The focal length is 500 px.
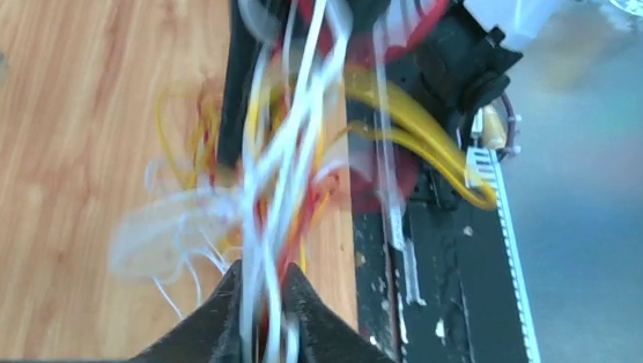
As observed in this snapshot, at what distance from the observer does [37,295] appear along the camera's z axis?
383mm

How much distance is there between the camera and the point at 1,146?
0.44 metres

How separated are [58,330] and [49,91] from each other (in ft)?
0.79

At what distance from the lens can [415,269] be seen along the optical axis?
478 millimetres

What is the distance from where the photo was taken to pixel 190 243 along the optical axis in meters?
0.44

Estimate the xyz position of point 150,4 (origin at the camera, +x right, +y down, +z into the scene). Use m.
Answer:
(-0.195, -0.202, 0.565)

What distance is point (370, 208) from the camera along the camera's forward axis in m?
0.51

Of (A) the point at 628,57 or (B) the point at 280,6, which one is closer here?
(B) the point at 280,6

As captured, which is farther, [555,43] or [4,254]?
[555,43]

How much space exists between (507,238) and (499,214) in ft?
0.09

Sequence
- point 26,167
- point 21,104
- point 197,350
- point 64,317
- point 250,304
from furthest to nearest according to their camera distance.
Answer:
point 21,104 → point 26,167 → point 64,317 → point 250,304 → point 197,350

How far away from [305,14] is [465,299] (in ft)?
1.33

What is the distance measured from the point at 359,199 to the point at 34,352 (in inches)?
12.67

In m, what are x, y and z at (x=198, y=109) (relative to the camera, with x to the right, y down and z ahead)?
(-0.128, -0.074, 0.510)

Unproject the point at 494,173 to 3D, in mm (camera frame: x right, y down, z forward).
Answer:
(182, -7, 556)

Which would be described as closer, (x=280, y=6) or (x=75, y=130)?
(x=280, y=6)

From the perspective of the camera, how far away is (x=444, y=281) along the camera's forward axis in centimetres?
47.8

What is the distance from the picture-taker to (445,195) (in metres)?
0.52

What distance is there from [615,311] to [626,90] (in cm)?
30.8

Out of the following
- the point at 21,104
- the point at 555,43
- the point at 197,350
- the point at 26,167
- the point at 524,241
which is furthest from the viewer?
the point at 555,43

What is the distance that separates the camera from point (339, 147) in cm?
53.1

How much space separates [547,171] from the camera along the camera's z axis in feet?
1.89

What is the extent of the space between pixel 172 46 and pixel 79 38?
0.323ft
